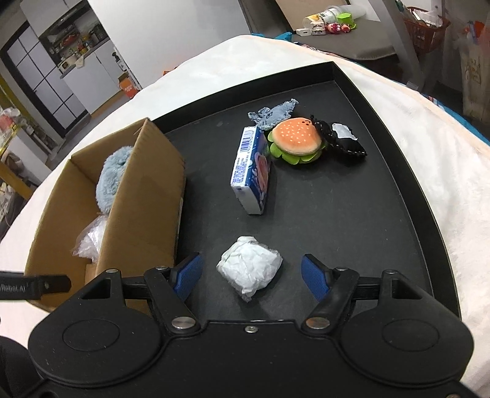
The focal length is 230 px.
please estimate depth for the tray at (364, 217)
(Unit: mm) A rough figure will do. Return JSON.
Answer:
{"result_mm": 184}
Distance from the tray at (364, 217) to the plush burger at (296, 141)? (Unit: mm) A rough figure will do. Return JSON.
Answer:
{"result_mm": 98}
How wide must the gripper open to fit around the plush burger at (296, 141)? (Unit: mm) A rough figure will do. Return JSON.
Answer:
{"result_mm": 54}
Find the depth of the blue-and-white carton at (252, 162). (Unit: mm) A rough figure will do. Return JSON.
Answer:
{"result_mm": 192}
